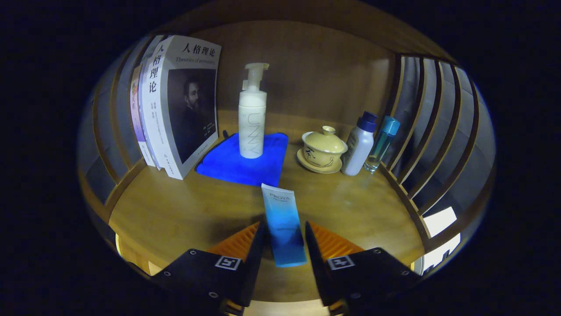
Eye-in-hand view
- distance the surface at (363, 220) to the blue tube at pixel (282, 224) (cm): 12.6
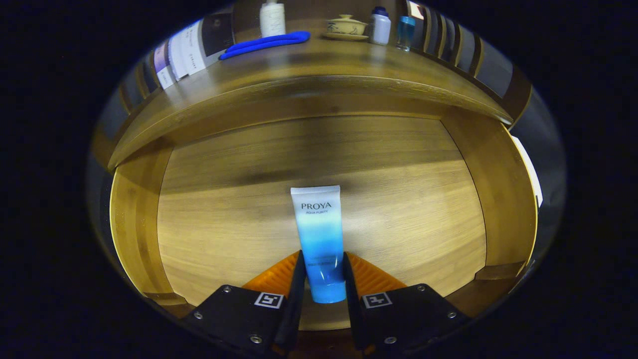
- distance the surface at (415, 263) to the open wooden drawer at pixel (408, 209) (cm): 7.3
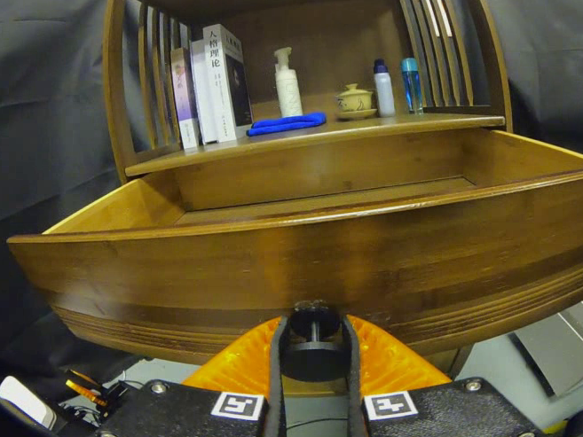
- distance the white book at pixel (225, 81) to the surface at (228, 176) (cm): 20.5
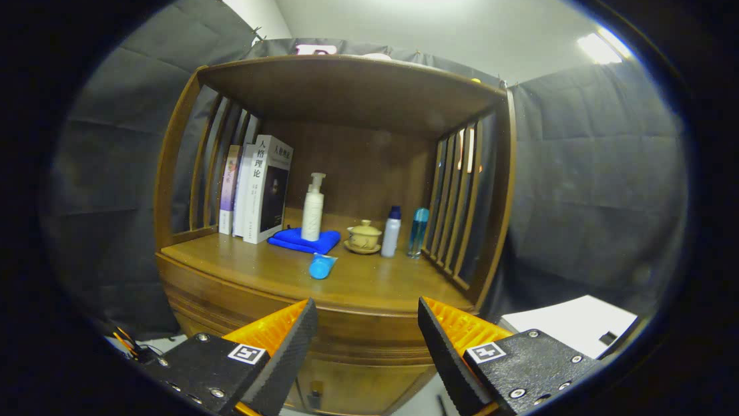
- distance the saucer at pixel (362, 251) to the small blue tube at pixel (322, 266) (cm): 17.1
